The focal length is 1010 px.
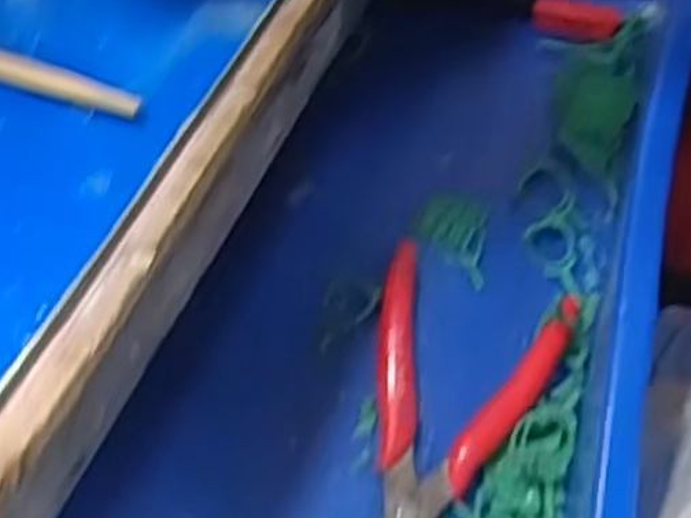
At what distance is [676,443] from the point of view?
14.36 inches

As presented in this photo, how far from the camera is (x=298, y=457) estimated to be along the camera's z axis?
385mm

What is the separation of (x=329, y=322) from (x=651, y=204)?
131 millimetres

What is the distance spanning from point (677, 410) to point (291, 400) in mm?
144

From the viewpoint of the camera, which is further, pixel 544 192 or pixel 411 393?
pixel 544 192

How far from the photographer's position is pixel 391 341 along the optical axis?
39.4 cm

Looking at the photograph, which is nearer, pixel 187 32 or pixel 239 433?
pixel 187 32

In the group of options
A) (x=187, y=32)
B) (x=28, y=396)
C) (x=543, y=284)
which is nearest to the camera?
(x=28, y=396)

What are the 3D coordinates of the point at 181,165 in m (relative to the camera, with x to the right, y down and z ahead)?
(-0.045, -0.026, 0.272)

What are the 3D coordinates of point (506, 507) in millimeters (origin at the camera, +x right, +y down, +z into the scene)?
(59, 91, 373)

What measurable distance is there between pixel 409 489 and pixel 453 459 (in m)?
0.024

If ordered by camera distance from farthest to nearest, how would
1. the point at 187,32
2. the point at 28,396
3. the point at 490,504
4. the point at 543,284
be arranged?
the point at 543,284
the point at 490,504
the point at 187,32
the point at 28,396

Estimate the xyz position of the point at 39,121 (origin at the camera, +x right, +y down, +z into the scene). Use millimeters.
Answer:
(-87, -39, 282)

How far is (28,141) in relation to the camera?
0.280 metres

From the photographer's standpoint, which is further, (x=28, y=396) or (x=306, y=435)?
(x=306, y=435)

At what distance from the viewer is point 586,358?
0.395 meters

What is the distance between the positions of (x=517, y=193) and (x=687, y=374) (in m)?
0.101

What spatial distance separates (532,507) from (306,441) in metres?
0.087

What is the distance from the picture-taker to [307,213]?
0.434 meters

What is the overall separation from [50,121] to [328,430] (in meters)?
0.167

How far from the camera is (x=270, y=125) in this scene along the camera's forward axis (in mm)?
321

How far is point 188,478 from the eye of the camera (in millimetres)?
376

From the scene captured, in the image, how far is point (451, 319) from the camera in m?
0.409
